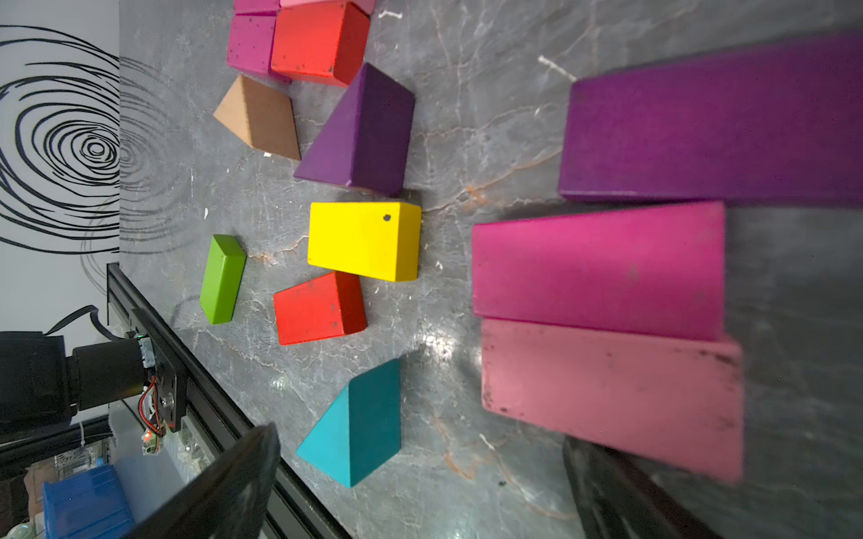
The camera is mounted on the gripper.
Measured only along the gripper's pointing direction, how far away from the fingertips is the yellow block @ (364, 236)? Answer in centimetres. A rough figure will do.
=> Counting only the direction the gripper points, the yellow block @ (364, 236) is ahead of the jaw tips by 6 cm.
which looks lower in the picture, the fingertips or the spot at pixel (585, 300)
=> In the picture, the fingertips appear lower than the spot at pixel (585, 300).
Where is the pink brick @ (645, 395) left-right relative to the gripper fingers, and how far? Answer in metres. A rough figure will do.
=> For the fingers to line up with the pink brick @ (645, 395), the hand should shift 0.05 m right.
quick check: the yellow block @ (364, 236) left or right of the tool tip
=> To bring the tool in line with the yellow block @ (364, 236), nudge it left.
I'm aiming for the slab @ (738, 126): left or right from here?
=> Relative to the gripper, the slab @ (738, 126) is on the right.
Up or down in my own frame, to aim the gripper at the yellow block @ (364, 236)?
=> For pointing at the yellow block @ (364, 236), the required vertical shift in the tool frame is up.
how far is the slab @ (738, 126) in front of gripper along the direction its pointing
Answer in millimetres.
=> The remaining forward travel before the fingers are even with the slab @ (738, 126) is 7 mm.
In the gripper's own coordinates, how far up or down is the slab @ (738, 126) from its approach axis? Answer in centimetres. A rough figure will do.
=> The TCP, moving up or down in the gripper's frame to center on the slab @ (738, 126), needs to go 8 cm up.
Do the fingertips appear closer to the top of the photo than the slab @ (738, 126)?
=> No.
